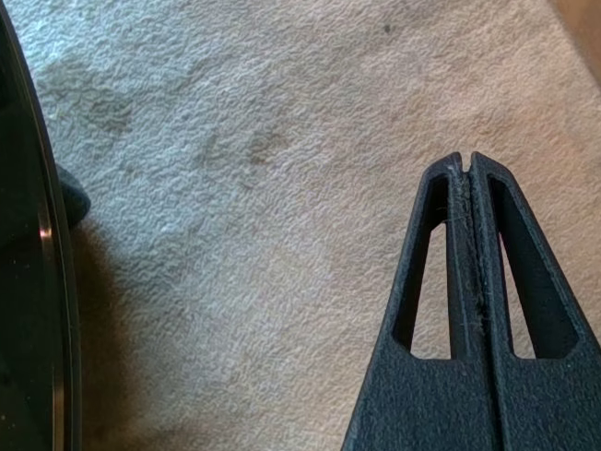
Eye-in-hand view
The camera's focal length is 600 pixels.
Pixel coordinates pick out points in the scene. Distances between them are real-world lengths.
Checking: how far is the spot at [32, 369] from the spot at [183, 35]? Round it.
55 cm
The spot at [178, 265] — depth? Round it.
70 cm
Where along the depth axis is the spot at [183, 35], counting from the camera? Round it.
73 cm
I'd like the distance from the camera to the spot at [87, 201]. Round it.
69 cm
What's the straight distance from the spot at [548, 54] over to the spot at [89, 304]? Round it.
58 cm
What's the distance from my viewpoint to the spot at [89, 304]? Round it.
71 cm
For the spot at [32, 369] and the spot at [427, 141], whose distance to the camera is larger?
The spot at [427, 141]
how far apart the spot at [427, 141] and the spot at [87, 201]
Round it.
37 cm
